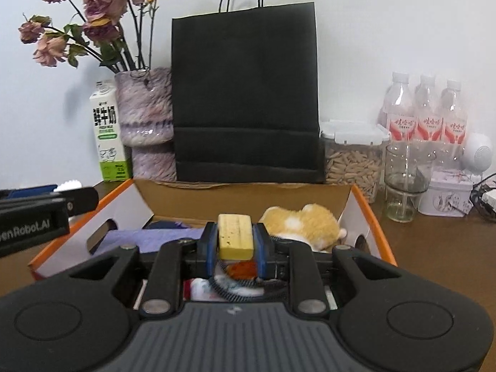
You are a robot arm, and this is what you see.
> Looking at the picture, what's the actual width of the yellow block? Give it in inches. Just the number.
0.6
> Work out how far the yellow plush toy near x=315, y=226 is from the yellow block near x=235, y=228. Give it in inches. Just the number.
7.9
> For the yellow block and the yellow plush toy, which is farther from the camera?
yellow plush toy
